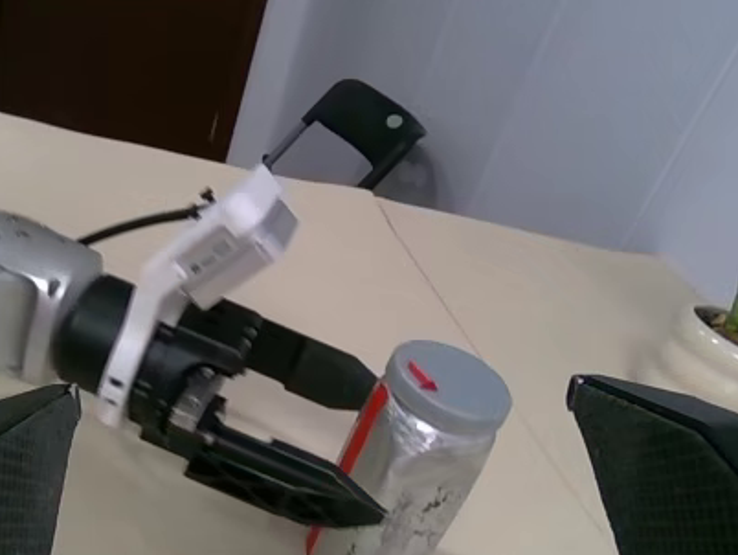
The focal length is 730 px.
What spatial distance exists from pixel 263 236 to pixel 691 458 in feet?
0.59

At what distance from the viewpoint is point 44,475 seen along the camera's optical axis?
0.08 metres

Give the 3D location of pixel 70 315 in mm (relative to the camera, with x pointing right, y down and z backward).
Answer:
(-110, 14, -254)

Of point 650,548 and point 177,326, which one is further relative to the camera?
point 177,326

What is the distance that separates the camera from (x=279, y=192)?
0.816 ft

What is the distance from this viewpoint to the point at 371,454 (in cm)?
26.1

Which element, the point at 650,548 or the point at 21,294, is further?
the point at 21,294

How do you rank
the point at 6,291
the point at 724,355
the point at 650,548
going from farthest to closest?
the point at 724,355 > the point at 6,291 > the point at 650,548

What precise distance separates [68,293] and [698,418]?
22.5 centimetres

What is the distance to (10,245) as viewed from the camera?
0.25 m

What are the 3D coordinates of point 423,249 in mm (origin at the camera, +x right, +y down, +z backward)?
(47, -24, -664)

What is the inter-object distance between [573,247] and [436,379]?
57.7cm

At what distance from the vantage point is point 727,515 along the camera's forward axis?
73 mm

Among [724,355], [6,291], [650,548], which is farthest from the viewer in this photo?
[724,355]

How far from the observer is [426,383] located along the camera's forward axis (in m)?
0.26

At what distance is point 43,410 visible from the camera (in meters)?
0.08

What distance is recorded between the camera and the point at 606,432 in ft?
0.31

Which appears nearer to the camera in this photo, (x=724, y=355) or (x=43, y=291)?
(x=43, y=291)

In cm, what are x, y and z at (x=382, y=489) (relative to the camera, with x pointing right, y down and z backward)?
(0.5, 7.8, -26.2)

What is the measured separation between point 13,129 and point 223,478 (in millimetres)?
474

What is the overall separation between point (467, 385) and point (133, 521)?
144 millimetres

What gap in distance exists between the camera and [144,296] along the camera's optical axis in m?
0.25
